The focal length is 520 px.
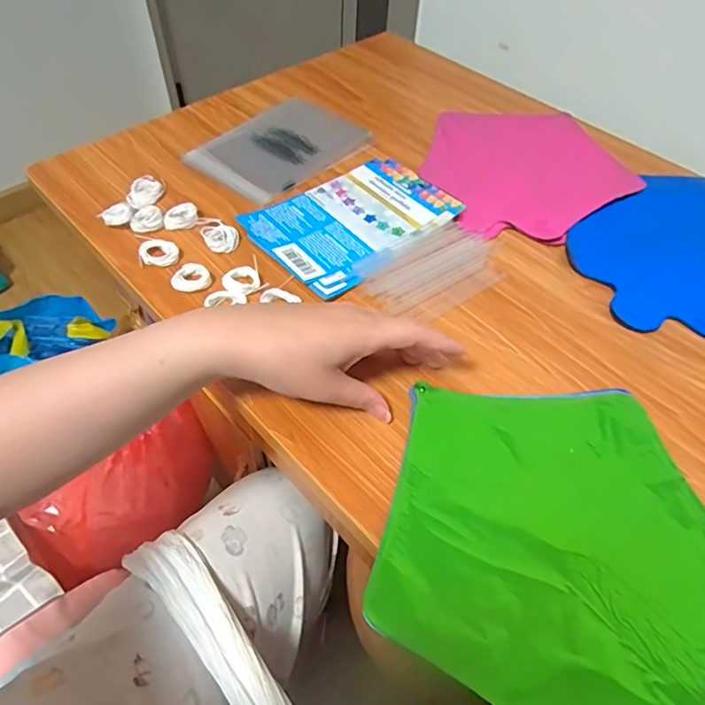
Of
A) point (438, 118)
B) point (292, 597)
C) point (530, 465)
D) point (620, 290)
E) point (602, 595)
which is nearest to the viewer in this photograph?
point (602, 595)

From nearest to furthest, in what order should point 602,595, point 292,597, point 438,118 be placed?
point 602,595 → point 292,597 → point 438,118

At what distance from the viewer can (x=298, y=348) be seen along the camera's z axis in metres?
0.33

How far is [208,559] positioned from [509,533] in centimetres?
31.3

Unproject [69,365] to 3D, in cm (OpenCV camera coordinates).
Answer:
(-18.6, 0.8, 34.3)

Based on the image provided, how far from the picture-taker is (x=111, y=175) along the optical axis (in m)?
0.57

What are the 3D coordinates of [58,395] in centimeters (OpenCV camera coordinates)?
(-18.7, 2.7, 33.1)

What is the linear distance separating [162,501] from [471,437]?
472mm

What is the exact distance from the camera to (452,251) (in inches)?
19.18

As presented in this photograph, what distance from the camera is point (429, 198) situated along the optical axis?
21.08 inches

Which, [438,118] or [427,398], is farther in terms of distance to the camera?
[438,118]

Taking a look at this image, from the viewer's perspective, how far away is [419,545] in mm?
323

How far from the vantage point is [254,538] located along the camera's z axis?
0.53 metres

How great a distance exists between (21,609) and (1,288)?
1.16 meters

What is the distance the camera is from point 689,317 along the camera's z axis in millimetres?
452

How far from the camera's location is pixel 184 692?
44.0cm

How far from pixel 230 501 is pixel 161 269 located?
0.26m

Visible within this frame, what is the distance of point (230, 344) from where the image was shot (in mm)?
325

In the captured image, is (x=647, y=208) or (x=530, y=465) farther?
(x=647, y=208)

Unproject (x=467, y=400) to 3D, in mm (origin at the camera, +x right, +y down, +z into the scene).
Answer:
(86, 36, 390)

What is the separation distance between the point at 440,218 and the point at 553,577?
338 millimetres

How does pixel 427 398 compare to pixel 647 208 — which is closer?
pixel 427 398

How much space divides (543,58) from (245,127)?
812 mm
